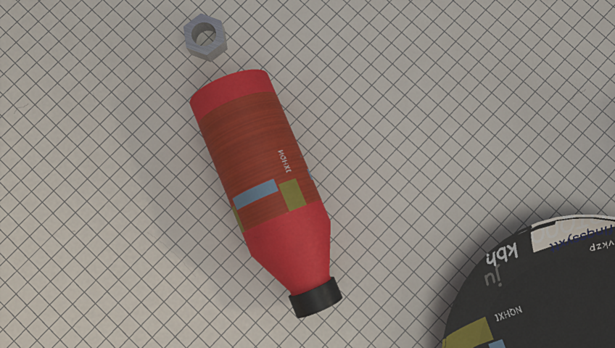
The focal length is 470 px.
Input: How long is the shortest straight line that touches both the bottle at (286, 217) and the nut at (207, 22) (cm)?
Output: 3.2 cm
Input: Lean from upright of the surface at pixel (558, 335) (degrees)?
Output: 90°
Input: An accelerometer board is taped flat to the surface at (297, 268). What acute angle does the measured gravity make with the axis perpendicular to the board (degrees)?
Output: 26°
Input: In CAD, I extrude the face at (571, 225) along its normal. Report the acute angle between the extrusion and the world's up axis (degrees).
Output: 35°
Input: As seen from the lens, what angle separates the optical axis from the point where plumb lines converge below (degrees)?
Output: 6°
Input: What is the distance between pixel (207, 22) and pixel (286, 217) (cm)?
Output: 14.8 cm
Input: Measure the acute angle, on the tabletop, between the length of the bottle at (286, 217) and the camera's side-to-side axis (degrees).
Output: 67°
